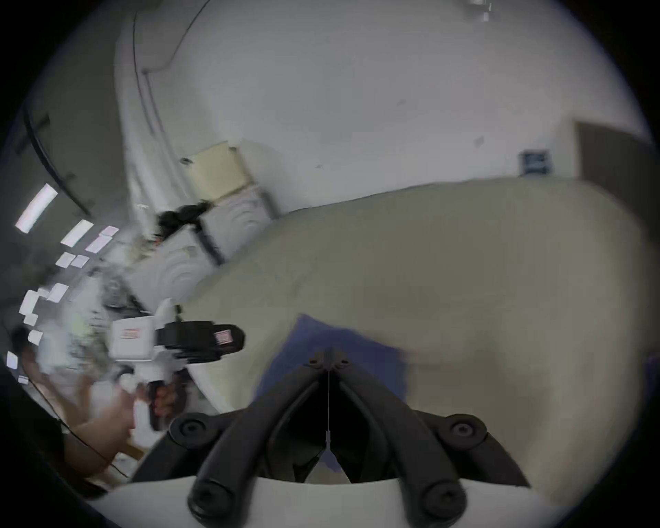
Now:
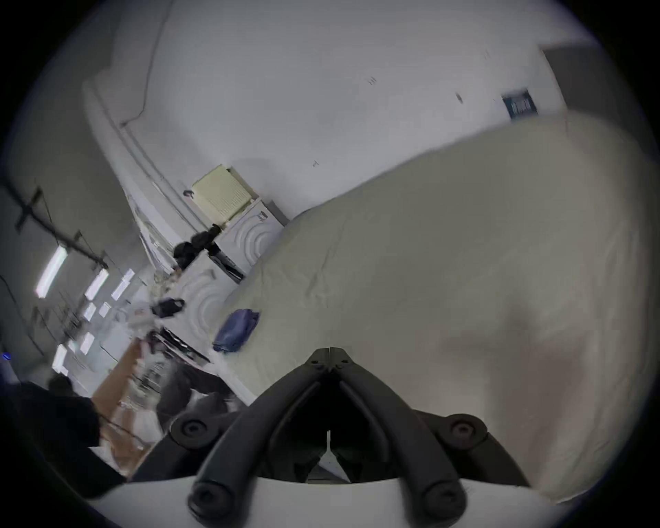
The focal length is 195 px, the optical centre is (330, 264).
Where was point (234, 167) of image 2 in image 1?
[240, 147]
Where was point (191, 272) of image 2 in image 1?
[172, 244]
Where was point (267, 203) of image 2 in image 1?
[262, 192]
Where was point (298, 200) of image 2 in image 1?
[294, 197]
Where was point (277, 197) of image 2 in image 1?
[274, 188]
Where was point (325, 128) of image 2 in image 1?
[340, 132]
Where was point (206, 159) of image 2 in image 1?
[214, 132]
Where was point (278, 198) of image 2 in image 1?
[275, 189]
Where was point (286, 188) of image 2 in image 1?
[285, 182]
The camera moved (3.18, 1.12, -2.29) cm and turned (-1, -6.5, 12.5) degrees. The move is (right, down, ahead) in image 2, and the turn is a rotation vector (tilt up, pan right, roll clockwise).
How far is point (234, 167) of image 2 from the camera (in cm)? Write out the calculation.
Match in image 1: (240, 147)
Lens distortion: too large to triangulate
Depth ≈ 154.8 cm
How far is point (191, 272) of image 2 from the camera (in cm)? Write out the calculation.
Match in image 1: (172, 244)
Lens distortion: too large to triangulate
Depth ≈ 109.5 cm
